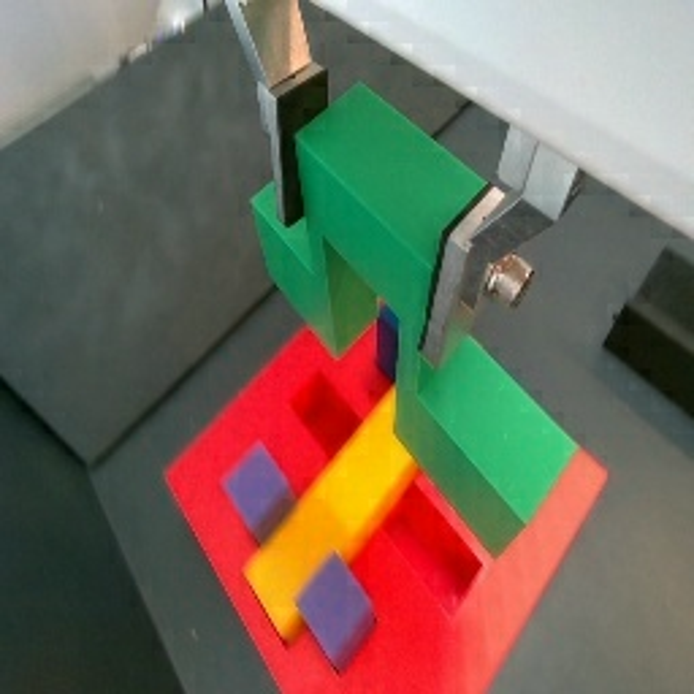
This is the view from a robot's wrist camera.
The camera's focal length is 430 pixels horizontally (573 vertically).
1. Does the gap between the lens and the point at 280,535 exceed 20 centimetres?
Yes.
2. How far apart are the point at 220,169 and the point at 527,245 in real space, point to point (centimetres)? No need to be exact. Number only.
33
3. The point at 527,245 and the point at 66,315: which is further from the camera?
point at 527,245
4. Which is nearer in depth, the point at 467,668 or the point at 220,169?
point at 467,668
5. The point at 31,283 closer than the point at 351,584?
No.
